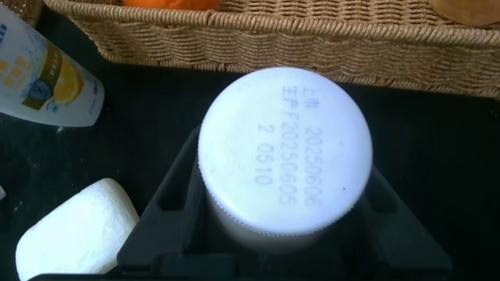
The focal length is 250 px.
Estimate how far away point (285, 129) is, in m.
0.08
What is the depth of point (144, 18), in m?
0.17
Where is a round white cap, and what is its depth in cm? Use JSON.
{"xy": [285, 144], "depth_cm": 7.6}
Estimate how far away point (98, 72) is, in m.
0.24
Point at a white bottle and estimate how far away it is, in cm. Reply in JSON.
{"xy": [51, 90], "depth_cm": 17.8}
